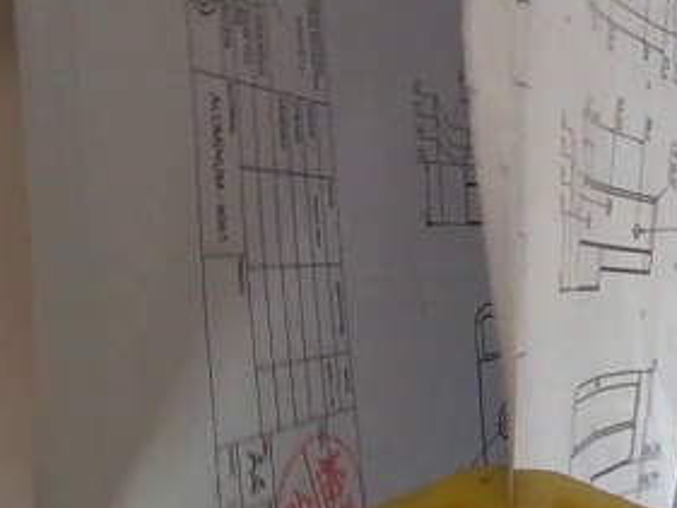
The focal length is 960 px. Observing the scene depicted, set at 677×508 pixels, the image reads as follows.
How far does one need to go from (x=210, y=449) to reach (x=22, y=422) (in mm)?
48

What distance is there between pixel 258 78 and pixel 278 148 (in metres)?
0.01

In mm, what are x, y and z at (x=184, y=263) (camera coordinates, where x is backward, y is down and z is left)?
(-142, 1, 22)

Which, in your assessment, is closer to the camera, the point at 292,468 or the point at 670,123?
the point at 292,468

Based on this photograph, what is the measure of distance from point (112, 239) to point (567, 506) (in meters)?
0.08

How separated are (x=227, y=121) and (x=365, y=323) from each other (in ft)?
0.14

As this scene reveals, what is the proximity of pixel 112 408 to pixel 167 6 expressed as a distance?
56 mm

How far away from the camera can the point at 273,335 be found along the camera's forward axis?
154mm

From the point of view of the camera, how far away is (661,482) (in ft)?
0.70

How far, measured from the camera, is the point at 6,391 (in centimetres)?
17.9

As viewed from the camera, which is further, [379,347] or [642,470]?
[642,470]

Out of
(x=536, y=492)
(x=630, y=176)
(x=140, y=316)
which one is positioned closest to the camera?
(x=536, y=492)

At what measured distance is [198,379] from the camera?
145 millimetres

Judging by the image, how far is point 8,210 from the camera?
17.6 cm

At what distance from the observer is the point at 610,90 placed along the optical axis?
0.630 ft

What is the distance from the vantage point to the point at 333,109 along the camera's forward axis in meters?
0.16

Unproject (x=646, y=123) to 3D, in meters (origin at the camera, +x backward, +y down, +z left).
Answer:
(-0.202, -0.029, -0.068)

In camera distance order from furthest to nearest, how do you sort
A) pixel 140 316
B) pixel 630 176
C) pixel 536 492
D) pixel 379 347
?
pixel 630 176
pixel 379 347
pixel 140 316
pixel 536 492

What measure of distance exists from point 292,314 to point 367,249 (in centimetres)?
1.9

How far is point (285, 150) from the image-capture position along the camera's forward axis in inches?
6.07

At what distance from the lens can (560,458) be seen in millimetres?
180

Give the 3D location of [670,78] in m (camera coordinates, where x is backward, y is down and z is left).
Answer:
(-0.207, -0.040, -0.075)
